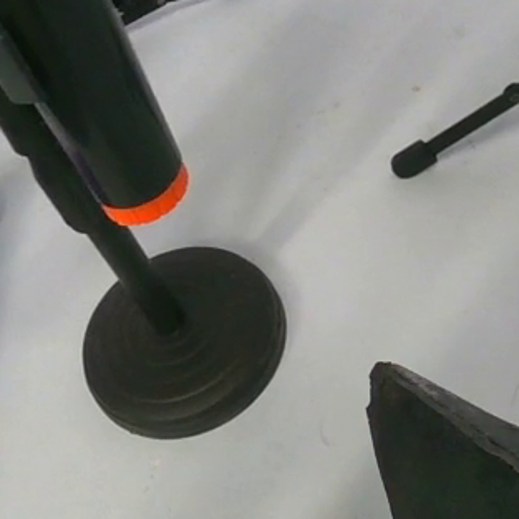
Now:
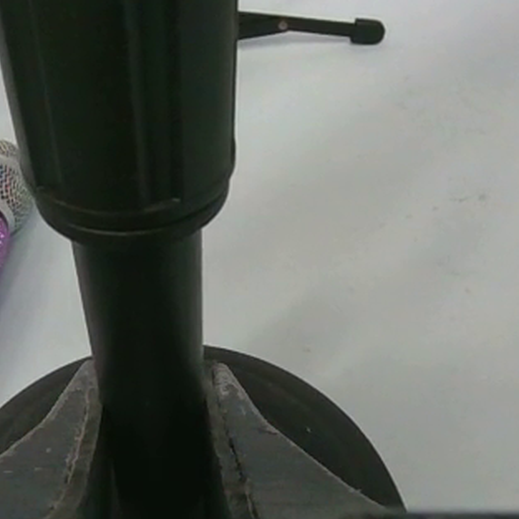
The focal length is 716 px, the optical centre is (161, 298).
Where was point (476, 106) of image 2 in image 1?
[330, 24]
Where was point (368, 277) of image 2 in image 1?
[249, 200]
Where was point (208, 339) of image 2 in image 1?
hidden
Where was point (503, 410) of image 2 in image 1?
[354, 277]
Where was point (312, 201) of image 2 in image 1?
[202, 149]
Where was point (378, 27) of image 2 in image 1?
out of view
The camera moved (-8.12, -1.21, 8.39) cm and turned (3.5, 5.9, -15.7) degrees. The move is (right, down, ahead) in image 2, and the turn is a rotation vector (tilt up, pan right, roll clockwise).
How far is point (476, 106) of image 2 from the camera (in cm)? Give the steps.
Same point in image 1: (330, 24)
Lens distortion: small
With the camera's turn undone = (330, 24) rotated by (-3.5, -5.9, 15.7) degrees = (311, 122)
Shift in x = 311 - 476 = -165 px
Pixels from centre = 311 - 161 = 150 px
Depth = (focal length * move right - pixels from centre * move ahead) / shift = (716 * (-8.12) - 150 * 8.39) / (-165) = (-5813.92 - 1258.5) / (-165) = -7072.42 / (-165) = 42.9 cm
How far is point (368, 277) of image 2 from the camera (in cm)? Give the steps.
Same point in image 1: (249, 200)
Lens distortion: small
With the camera's turn undone = (249, 200) rotated by (-3.5, -5.9, 15.7) degrees = (192, 261)
Shift in x = 192 - 368 = -176 px
Pixels from centre = 192 - 161 = 31 px
Depth = (focal length * move right - pixels from centre * move ahead) / shift = (716 * (-8.12) - 31 * 8.39) / (-176) = (-5813.92 - 260.09) / (-176) = -6074.01 / (-176) = 34.5 cm
